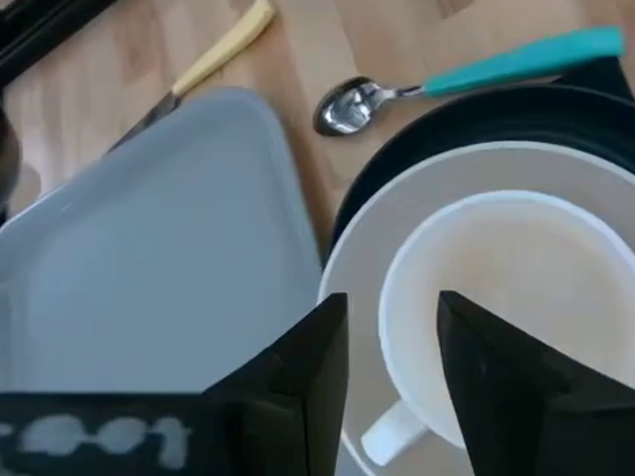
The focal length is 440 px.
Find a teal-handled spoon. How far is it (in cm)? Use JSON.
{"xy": [346, 110], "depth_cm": 30.0}
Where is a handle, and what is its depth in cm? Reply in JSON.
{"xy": [541, 59], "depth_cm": 24.5}
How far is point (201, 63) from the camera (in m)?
0.361
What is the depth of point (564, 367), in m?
0.067
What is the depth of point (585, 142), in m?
0.223
